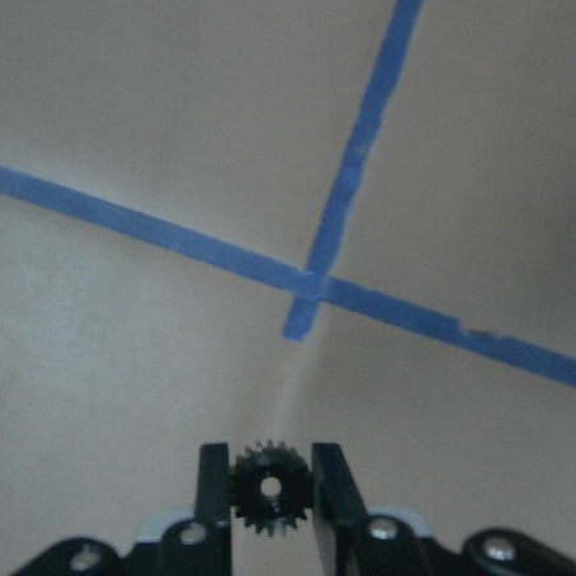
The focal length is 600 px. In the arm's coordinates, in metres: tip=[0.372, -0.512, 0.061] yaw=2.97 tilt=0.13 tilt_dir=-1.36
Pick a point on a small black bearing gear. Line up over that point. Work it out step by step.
Small black bearing gear: pixel (272, 503)
Going straight down, the gripper lands at: (269, 478)
Gap right in the image ≈ 0.001 m
Gap up in the image ≈ -0.006 m
Image right, in the arm's axes = (cos(yaw), sin(yaw)) = (cos(2.97), sin(2.97)) = (-0.985, 0.171)
Image up, in the arm's axes = (-sin(yaw), cos(yaw)) = (-0.171, -0.985)
Move = gap right × image right + gap up × image up = 0.001 × (-0.985, 0.171) + (-0.006) × (-0.171, -0.985) = (0.000, 0.006) m
Target = tip + move = (0.372, -0.512) + (0.000, 0.006) = (0.372, -0.506) m
Distance to move = √(0.000² + 0.006²) = 0.006 m
Lined up to begin with (within 0.02 m)? 0.006 < 0.02, so yes
